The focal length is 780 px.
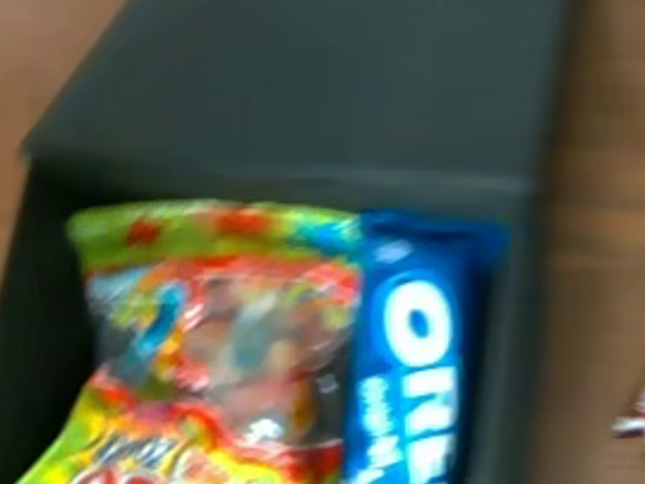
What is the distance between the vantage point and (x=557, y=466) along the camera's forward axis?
0.973 feet

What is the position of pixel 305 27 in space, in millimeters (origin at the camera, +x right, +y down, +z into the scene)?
(-7, -89, 326)

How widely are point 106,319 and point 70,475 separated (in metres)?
0.066

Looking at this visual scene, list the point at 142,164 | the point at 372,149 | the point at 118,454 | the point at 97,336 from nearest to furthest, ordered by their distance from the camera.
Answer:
the point at 372,149
the point at 142,164
the point at 118,454
the point at 97,336

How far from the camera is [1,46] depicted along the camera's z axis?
0.443 metres

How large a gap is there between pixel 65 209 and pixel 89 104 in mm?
46

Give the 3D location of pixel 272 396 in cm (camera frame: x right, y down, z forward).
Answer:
(-2.0, 6.2, 31.0)

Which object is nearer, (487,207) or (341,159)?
(487,207)

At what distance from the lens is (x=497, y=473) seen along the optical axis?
245 mm

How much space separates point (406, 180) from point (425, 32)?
79 mm

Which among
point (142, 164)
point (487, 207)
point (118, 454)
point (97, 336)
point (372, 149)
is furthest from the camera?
point (97, 336)

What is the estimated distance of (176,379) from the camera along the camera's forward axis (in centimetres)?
32.5

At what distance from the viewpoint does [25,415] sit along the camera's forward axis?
32.3 centimetres

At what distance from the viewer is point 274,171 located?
27.5 centimetres

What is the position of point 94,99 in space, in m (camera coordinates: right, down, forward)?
(-0.094, -0.059, 0.327)

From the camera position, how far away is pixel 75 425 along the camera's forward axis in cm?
33.2

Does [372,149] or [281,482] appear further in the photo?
[281,482]

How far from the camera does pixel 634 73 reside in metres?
0.320

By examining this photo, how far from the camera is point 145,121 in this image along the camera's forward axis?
1.016 feet

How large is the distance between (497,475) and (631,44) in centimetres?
19.1

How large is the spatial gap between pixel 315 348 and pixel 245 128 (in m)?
0.092

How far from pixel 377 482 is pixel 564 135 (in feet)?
0.530
